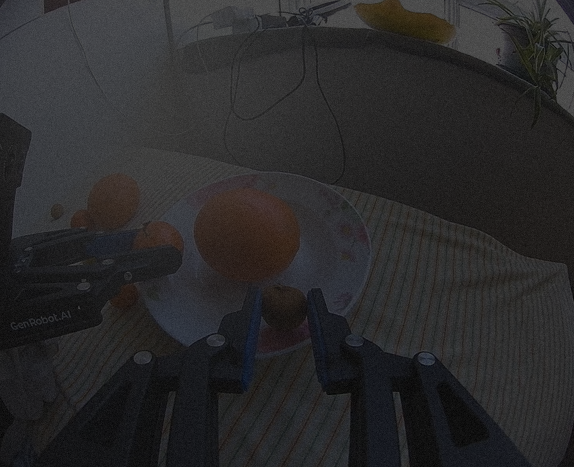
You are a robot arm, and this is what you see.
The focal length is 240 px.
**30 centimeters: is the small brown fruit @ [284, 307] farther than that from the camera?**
No

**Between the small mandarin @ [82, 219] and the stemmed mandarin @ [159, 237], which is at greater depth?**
The small mandarin

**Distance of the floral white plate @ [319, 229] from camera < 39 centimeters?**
Yes

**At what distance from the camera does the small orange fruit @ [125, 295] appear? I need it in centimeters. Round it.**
Around 16 centimeters

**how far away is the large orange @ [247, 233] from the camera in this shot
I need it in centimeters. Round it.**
Around 14 centimeters

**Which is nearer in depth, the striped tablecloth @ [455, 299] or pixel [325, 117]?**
The striped tablecloth @ [455, 299]

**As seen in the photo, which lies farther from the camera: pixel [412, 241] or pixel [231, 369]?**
Pixel [412, 241]

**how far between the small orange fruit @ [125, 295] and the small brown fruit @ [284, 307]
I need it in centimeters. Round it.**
Around 14 centimeters

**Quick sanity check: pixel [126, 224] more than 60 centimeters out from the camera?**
No

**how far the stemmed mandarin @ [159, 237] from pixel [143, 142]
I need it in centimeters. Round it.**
Around 47 centimeters

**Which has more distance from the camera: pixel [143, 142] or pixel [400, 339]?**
Pixel [143, 142]

